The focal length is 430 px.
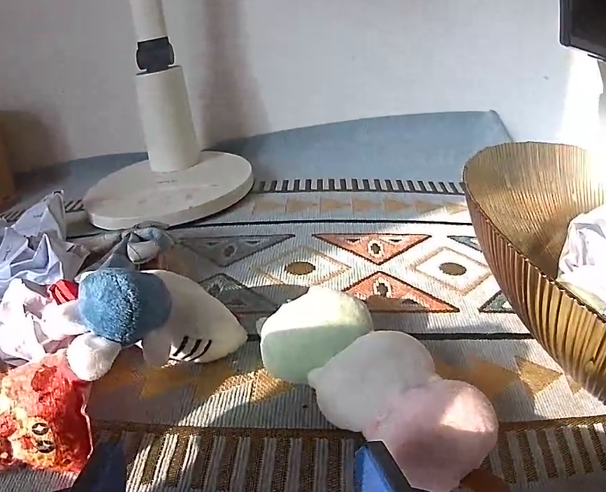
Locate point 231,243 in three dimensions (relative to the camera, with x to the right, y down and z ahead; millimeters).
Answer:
(-50, -2, 302)

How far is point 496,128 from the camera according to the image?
426mm

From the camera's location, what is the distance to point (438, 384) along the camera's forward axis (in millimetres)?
153

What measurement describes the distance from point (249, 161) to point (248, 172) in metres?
0.064

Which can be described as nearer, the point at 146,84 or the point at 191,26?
the point at 146,84

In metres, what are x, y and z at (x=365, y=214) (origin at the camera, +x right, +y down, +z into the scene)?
(0.049, -0.026, 0.339)

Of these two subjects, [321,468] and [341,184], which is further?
[341,184]

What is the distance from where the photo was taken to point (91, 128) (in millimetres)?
453

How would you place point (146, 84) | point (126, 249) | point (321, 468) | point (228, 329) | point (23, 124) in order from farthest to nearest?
point (23, 124) > point (146, 84) > point (126, 249) > point (228, 329) > point (321, 468)

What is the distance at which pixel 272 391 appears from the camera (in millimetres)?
184

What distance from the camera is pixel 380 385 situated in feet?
0.509

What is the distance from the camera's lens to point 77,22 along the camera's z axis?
1.272 ft

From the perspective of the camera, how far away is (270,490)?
5.52 inches

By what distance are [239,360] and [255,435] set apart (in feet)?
0.149

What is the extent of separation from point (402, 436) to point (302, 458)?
0.043 meters

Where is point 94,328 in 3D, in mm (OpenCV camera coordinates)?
(-80, 30, 149)

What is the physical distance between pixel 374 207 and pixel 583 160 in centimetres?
18.2

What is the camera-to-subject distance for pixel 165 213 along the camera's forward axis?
0.315 m

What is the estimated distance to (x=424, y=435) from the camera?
5.22 inches

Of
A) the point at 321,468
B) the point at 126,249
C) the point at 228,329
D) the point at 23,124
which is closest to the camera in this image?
the point at 321,468

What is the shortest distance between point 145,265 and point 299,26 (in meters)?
0.305

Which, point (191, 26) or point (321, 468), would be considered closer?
point (321, 468)

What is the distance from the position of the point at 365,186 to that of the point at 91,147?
31.9 cm
